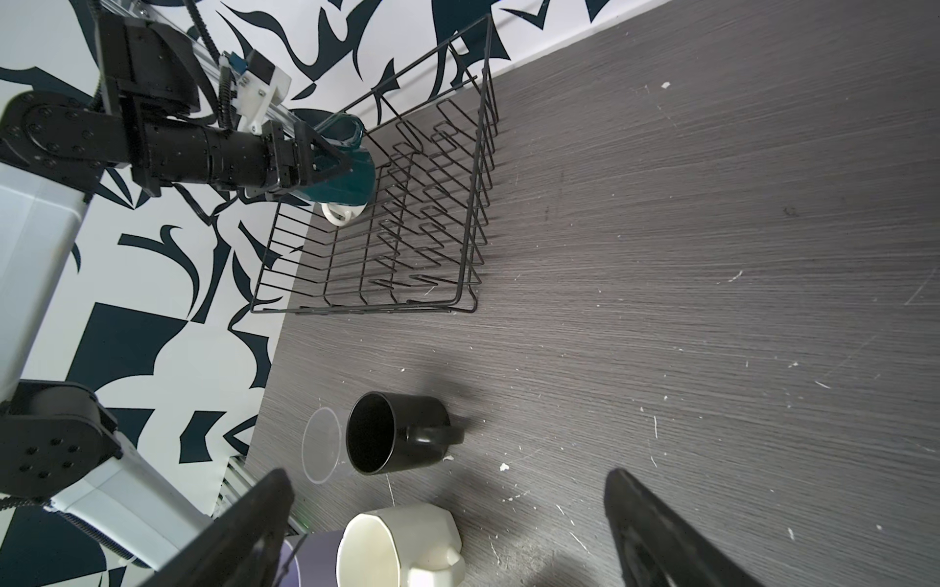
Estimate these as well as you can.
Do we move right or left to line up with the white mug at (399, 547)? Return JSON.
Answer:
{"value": "left"}
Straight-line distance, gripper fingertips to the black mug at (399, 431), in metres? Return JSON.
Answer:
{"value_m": 0.262}
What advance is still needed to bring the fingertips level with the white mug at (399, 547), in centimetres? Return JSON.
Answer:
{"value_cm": 10.4}
